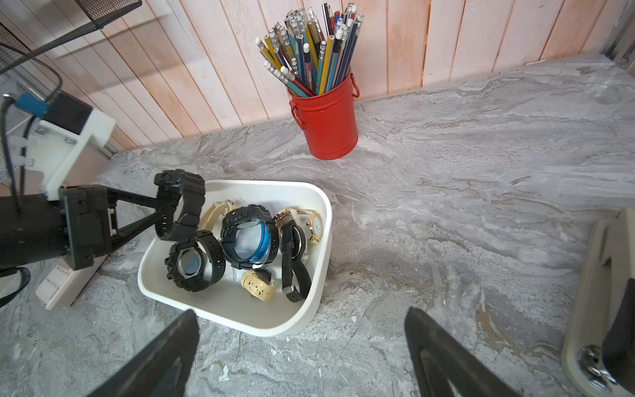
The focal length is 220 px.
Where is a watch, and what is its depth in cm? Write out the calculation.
Position in the image: (179, 184)
Opposite edges: (179, 169), (180, 240)
Apparent span = √((180 − 179)² + (240 − 169)²) = 71 px
Actual span ≈ 8.2 cm
Distance from the camera = focal length × actual span / apparent span = 220 × 8.2 / 71 = 25.4 cm
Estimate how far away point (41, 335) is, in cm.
37.4
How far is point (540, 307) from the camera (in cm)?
20.4
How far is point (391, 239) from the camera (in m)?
0.281
